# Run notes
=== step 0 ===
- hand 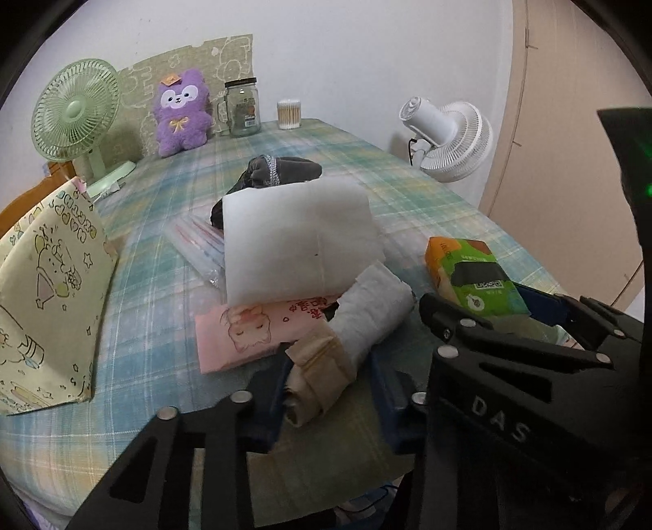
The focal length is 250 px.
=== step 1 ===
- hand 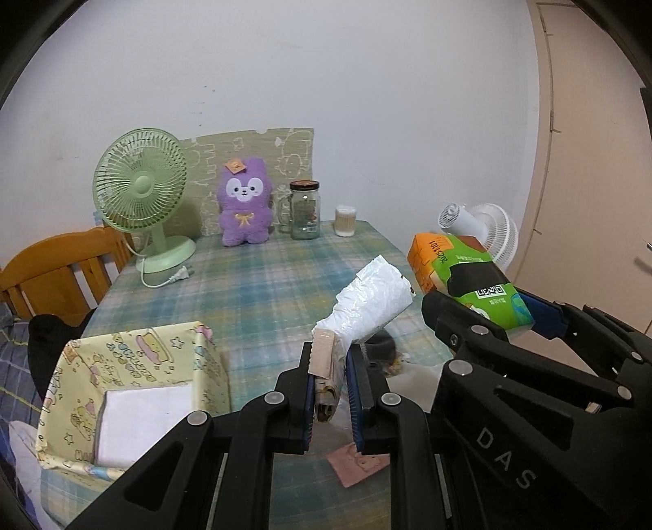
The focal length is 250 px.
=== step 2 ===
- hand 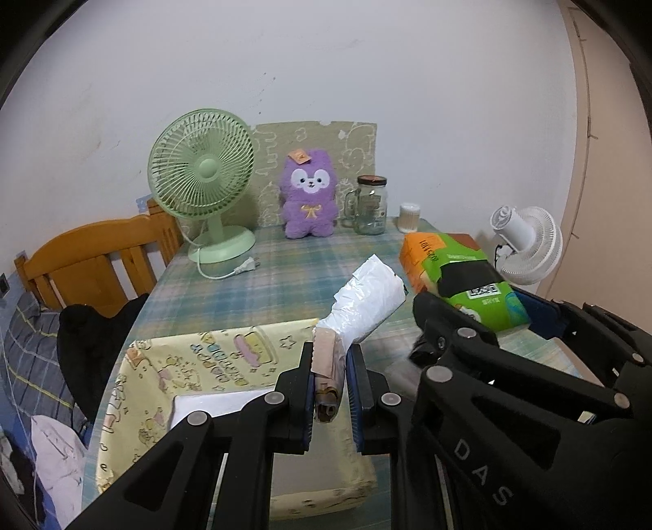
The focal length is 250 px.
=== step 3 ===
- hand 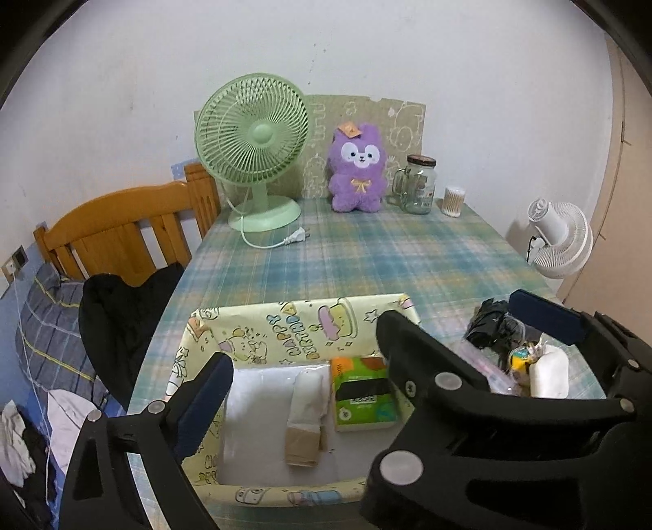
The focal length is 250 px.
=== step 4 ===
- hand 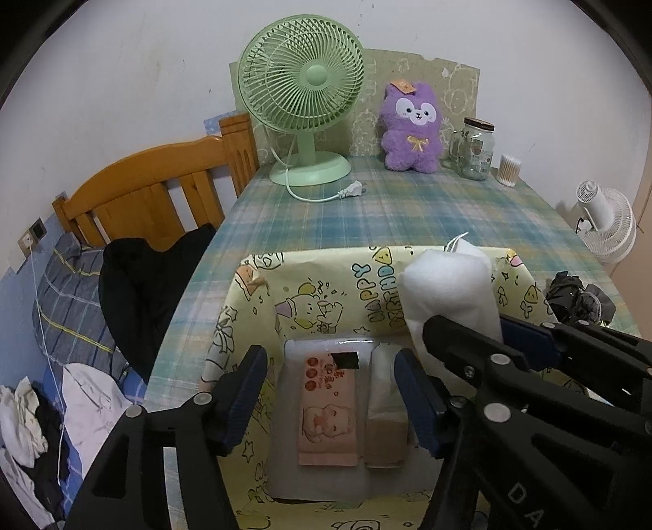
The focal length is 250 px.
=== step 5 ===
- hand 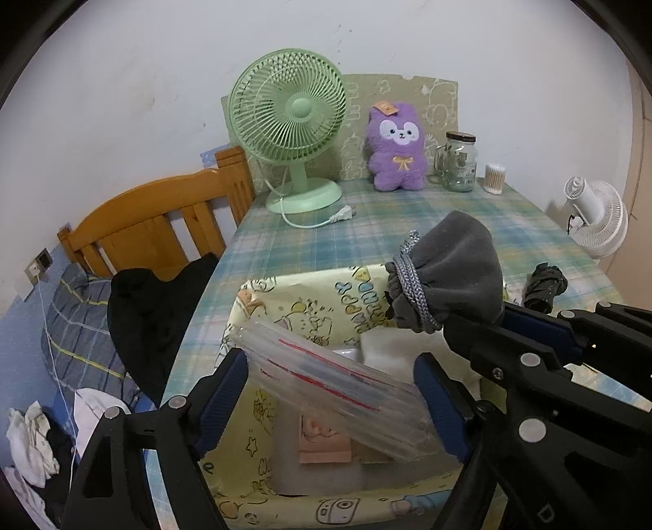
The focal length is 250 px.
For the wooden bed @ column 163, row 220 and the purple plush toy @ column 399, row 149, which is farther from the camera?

the wooden bed

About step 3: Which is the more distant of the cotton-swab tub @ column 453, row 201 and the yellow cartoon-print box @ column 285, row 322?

Farther: the cotton-swab tub

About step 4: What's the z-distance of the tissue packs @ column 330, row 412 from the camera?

Roughly 159 mm from the viewpoint.

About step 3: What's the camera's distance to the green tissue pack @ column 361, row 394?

Close to 208 mm.

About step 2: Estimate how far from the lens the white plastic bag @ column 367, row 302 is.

Around 121 mm.

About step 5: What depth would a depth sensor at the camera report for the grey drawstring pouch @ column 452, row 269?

About 95 mm.

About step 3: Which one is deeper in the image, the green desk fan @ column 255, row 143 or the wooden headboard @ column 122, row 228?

The wooden headboard is the farther one.

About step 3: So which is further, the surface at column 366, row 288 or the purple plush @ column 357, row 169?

I'd go with the purple plush @ column 357, row 169.

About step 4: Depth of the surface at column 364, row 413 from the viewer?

About 159 mm.

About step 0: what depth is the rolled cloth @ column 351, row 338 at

I'd estimate 110 mm.

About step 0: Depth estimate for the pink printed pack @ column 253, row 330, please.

128 mm from the camera.

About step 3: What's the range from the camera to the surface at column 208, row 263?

426 mm from the camera.

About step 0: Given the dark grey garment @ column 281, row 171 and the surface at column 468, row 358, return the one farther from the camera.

Probably the dark grey garment @ column 281, row 171.

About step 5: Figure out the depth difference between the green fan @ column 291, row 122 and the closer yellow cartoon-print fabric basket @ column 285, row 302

Something like 149 mm.

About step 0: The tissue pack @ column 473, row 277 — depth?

About 132 mm from the camera.

